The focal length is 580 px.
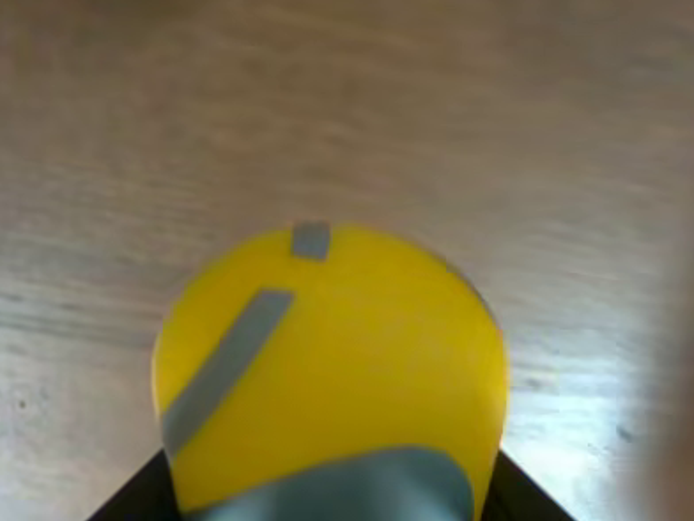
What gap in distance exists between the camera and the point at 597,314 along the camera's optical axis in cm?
21.0

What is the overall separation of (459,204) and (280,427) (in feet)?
0.450

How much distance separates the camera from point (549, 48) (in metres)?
0.175

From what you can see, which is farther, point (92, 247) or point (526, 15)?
point (92, 247)

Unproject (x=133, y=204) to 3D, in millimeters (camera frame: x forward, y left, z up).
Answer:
(189, 71, 19)

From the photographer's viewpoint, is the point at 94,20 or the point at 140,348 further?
the point at 140,348

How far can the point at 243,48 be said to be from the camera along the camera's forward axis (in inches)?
6.79

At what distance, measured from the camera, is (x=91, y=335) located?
207 millimetres

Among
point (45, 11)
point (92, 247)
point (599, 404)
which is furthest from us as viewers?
point (599, 404)

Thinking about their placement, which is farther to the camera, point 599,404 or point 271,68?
point 599,404

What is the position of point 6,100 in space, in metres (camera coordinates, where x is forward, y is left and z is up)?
(0.175, 0.106, 0.050)

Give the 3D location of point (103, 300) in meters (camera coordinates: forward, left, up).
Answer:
(0.202, 0.086, -0.014)

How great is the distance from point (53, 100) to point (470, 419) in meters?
0.163

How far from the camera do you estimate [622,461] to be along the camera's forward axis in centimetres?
23.7

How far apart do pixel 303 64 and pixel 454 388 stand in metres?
0.129

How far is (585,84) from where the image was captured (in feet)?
0.590

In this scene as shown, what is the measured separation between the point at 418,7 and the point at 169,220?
10.4 centimetres

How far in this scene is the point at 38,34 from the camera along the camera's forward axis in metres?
0.169

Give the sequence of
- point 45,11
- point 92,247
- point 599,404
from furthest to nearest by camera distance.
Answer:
point 599,404 → point 92,247 → point 45,11

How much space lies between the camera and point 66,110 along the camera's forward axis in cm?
17.7

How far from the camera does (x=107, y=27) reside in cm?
16.9

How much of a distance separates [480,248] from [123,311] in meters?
0.128
